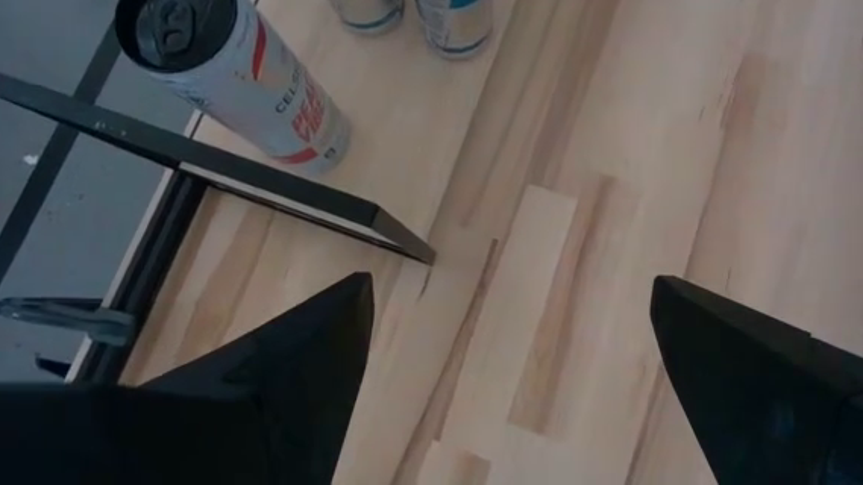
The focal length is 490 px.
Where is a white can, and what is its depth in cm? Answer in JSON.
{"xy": [196, 37], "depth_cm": 20.8}
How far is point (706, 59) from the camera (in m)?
0.403
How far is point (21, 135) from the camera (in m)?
1.352
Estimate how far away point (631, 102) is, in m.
0.399
